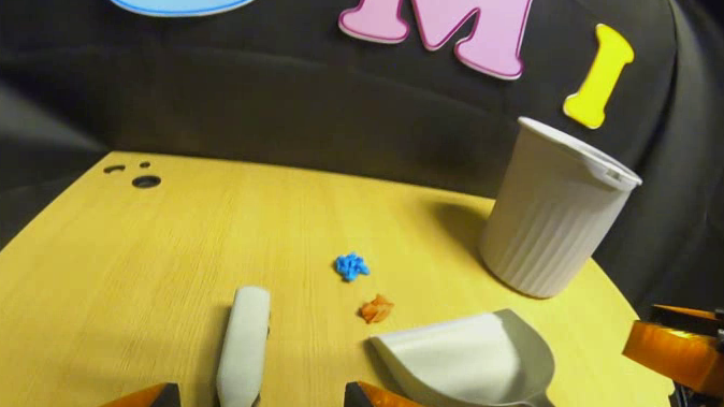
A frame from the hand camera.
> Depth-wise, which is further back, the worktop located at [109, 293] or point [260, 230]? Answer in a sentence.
Depth comparison of the worktop located at [109, 293] and point [260, 230]: the farther is point [260, 230].
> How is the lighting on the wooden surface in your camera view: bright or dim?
Bright
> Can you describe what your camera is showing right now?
A light wooden table holds a ribbed whitish container, a pale scoop, a pale handle-like object and small blue and orange pieces, with colourful letters on a black backdrop behind it.
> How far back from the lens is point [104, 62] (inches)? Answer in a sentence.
The depth of point [104, 62] is 17.1 inches.
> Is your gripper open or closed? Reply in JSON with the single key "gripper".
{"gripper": "open"}
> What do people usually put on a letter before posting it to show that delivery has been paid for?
A postage stamp
